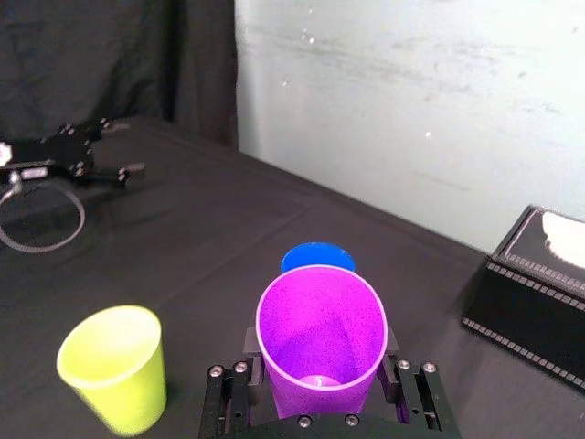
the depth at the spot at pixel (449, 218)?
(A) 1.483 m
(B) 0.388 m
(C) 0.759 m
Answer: (C) 0.759 m
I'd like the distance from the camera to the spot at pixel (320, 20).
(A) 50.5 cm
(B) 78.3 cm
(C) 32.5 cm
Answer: (B) 78.3 cm
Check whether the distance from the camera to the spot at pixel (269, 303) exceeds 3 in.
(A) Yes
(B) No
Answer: (A) Yes
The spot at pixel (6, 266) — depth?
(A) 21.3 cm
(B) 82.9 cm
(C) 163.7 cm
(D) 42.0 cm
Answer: (D) 42.0 cm
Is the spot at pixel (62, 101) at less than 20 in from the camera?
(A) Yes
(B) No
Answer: (B) No
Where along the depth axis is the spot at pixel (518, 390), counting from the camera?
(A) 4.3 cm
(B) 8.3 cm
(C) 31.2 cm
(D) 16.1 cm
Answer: (C) 31.2 cm
